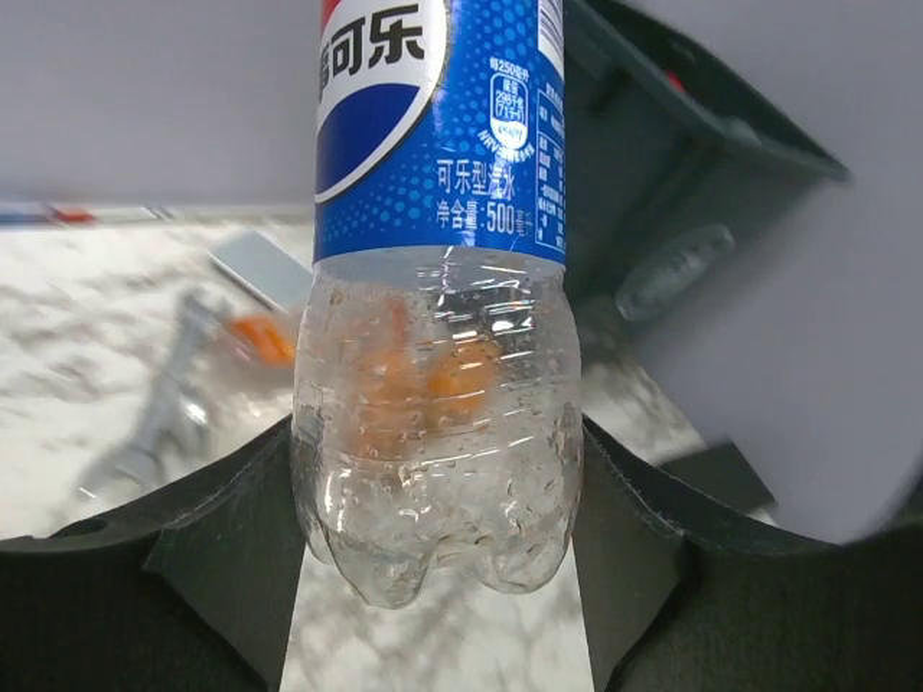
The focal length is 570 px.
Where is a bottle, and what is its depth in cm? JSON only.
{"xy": [437, 431], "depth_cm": 10.1}
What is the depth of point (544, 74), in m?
0.109
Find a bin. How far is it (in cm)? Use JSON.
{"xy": [687, 165], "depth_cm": 41.8}
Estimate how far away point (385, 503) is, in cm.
10.0
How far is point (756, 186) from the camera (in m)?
0.489
